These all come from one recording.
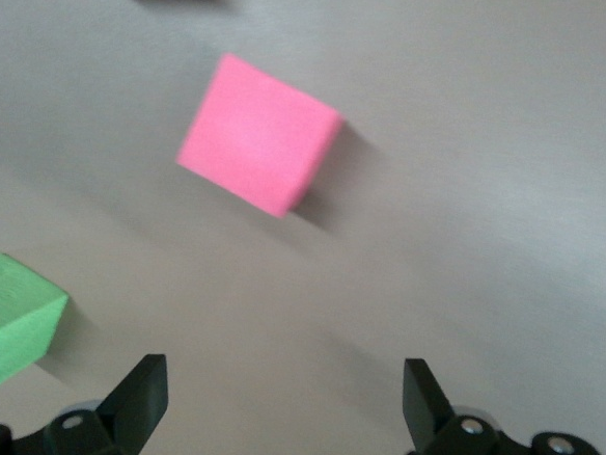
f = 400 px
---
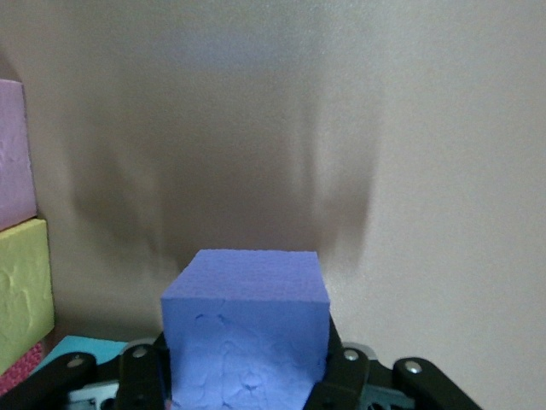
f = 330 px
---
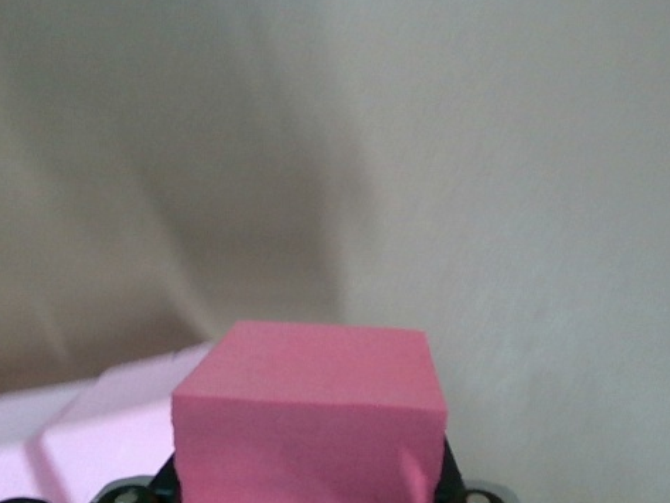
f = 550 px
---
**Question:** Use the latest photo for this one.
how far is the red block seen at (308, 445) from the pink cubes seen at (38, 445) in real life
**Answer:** 167 millimetres

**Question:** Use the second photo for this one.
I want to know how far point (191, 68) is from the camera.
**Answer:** 145 millimetres

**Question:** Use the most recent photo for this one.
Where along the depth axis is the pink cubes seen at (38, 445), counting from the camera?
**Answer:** 231 millimetres

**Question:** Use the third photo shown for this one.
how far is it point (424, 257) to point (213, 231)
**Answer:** 102 millimetres

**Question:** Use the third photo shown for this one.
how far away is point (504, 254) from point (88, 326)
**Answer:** 209 millimetres

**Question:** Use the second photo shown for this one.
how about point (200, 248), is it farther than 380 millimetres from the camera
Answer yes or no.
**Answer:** No

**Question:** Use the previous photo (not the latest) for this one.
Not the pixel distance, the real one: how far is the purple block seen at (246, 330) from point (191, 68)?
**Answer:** 112 millimetres

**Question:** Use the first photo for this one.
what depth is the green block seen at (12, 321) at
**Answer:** 257 millimetres

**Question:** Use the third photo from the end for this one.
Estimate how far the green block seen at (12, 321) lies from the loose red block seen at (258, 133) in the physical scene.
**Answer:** 204 millimetres

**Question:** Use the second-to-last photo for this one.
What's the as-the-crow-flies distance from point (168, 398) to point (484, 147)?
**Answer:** 171 millimetres

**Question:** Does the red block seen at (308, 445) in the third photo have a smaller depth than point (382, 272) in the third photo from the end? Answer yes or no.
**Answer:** Yes

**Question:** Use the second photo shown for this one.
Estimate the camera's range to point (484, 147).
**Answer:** 153 millimetres

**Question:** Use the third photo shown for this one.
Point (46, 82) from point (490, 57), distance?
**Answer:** 202 millimetres

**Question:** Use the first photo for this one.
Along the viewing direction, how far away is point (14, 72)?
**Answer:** 269 millimetres

